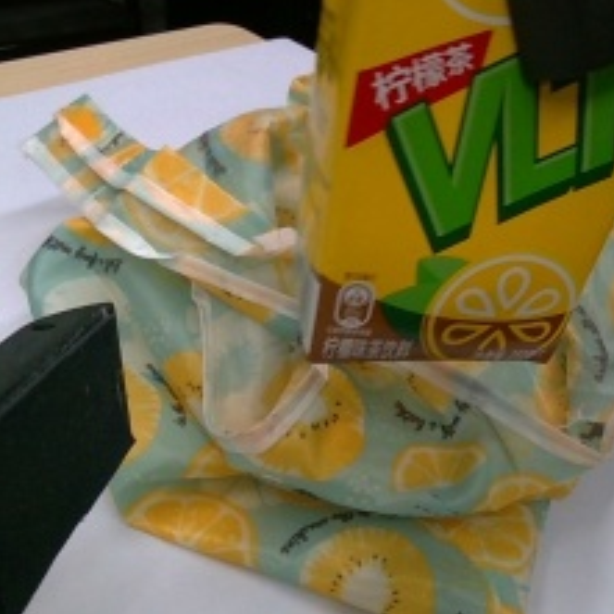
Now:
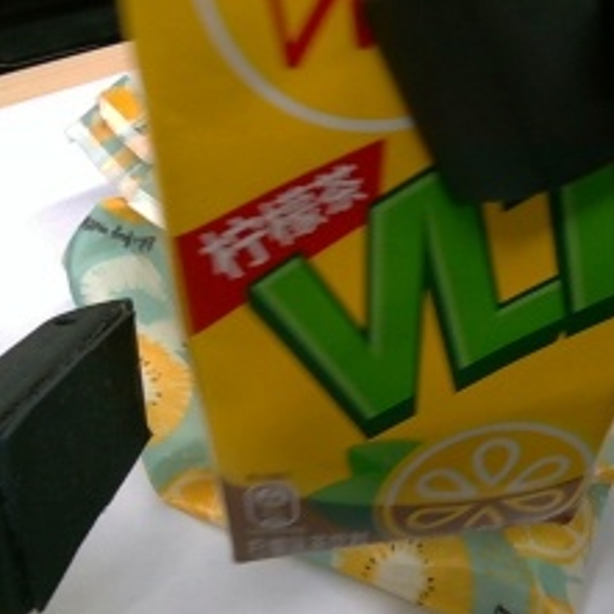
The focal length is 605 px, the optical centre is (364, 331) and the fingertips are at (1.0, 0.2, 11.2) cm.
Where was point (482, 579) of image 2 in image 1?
[443, 591]
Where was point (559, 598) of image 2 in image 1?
[512, 605]
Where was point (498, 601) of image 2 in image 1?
[458, 610]
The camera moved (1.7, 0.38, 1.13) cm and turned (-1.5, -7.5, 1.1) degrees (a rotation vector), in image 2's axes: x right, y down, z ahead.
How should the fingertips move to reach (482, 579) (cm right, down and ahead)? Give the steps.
In image 1: (443, 591)
Lens distortion: small
With the camera's turn undone = (443, 591) rotated by (1.5, 7.5, -1.1) degrees = (529, 577)
Parallax in x = 529 − 482 = 47 px
Pixels from centre = 529 − 364 = 165 px
Depth = (focal length × move right − pixels from centre × move ahead) ÷ parallax = (605 × 1.7 − 165 × 1.13) ÷ 47 = (1028.5 − 186.45) ÷ 47 = 842.05 ÷ 47 = 17.9 cm
Right of the camera = (x − centre x) × depth ÷ focal length = (482 − 364) × 17.9 ÷ 605 = 3.5 cm
Down from the camera = (y − centre y) × depth ÷ focal length = (579 − 331) × 17.9 ÷ 605 = 7.3 cm
Offset = (right, down, depth) − fingertips = (3.5, 7.3, 17.9) − (1.0, 0.2, 11.2) = (2.5, 7.1, 6.7) cm
Between the fingers? no
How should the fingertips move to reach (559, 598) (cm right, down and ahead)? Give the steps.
In image 1: (512, 605)
Lens distortion: small
With the camera's turn undone = (512, 605) rotated by (1.5, 7.5, -1.1) degrees = (602, 594)
Parallax in x = 602 − 559 = 43 px
Pixels from centre = 602 − 364 = 238 px
Depth = (focal length × move right − pixels from centre × move ahead) ÷ parallax = (605 × 1.7 − 238 × 1.13) ÷ 43 = (1028.5 − 268.94) ÷ 43 = 759.56 ÷ 43 = 17.7 cm
Right of the camera = (x − centre x) × depth ÷ focal length = (559 − 364) × 17.7 ÷ 605 = 5.7 cm
Down from the camera = (y − centre y) × depth ÷ focal length = (598 − 331) × 17.7 ÷ 605 = 7.8 cm
Offset = (right, down, depth) − fingertips = (5.7, 7.8, 17.7) − (1.0, 0.2, 11.2) = (4.7, 7.6, 6.5) cm
Between the fingers? no
